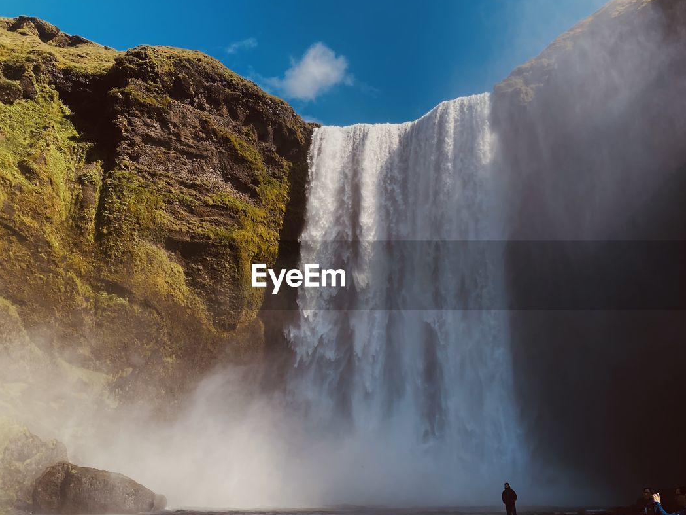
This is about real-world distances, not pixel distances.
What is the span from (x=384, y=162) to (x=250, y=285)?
12298mm

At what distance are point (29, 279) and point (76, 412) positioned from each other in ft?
21.7

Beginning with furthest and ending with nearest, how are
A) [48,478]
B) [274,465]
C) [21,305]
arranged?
1. [274,465]
2. [21,305]
3. [48,478]

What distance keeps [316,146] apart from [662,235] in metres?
22.6

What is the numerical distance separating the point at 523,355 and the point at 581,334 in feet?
10.8

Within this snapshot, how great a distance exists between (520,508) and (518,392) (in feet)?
29.7

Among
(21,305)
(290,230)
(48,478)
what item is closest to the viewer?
(48,478)

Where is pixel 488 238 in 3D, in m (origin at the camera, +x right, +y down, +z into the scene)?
(8.68, -1.13, 29.61)

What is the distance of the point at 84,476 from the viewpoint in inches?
701

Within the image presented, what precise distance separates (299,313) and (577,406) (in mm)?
17226

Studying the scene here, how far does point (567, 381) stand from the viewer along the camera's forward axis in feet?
89.0

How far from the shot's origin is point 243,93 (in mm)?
34897

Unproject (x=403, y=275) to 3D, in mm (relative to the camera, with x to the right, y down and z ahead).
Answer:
(3781, 1154, 31102)

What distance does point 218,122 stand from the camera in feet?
110

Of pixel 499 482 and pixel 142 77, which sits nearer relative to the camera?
pixel 499 482

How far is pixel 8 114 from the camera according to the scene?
88.7ft

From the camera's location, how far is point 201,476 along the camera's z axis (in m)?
26.3

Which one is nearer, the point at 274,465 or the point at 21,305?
the point at 21,305

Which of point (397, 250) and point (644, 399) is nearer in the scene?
point (644, 399)

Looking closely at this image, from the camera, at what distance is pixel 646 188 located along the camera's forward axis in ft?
81.4

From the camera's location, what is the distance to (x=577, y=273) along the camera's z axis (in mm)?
27299

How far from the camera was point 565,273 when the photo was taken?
27669 mm

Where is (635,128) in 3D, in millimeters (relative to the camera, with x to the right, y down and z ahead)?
(15115, -6652, 25637)
